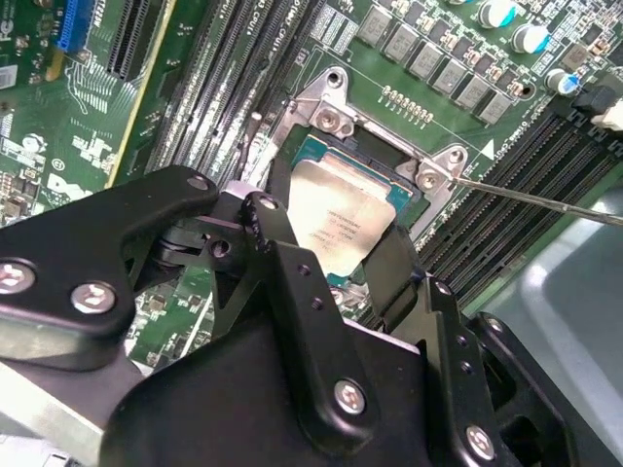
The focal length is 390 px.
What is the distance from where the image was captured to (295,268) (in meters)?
0.084

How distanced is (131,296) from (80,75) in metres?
0.120

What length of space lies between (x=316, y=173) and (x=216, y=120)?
45 millimetres

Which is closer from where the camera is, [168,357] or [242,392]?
[242,392]

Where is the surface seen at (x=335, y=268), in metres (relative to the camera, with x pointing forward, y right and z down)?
(0.159, 0.010, 0.015)

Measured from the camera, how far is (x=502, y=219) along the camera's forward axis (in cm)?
16.6

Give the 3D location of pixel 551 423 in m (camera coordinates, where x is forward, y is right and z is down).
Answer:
(0.088, 0.056, 0.044)

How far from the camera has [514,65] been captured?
0.135m

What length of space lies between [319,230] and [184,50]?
0.258 ft

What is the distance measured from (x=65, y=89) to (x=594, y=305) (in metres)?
0.220

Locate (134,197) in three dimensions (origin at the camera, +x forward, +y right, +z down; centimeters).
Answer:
(8.6, -3.9, -0.8)

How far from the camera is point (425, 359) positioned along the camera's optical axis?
0.293 feet

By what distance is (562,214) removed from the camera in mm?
160

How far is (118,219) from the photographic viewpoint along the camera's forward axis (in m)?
0.078

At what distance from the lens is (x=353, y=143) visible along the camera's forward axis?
0.149m

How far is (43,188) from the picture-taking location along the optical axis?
168mm

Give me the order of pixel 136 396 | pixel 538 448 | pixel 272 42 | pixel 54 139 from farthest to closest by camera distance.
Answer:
pixel 54 139 → pixel 272 42 → pixel 538 448 → pixel 136 396

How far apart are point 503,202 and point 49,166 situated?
0.631 ft

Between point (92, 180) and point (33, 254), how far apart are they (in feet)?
0.390

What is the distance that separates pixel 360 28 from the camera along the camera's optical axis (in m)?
0.126

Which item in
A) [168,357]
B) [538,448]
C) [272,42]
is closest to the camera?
[538,448]

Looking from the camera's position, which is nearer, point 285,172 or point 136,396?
point 136,396

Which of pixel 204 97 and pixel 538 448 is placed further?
pixel 204 97
